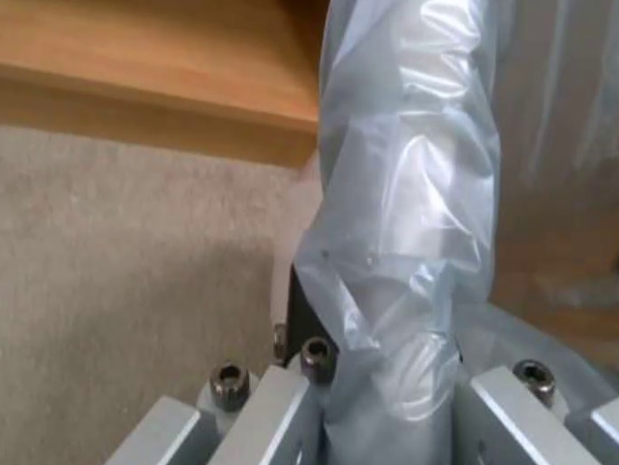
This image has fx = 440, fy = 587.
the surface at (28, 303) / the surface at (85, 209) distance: 8.1 cm.
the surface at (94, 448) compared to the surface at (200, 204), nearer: The surface at (94, 448).
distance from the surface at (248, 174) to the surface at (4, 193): 22.4 cm.
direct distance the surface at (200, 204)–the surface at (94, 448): 19.3 cm.
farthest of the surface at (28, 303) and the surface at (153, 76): The surface at (153, 76).
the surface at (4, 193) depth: 39.2 cm.
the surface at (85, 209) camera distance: 40.8 cm.
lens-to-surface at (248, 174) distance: 47.9 cm.
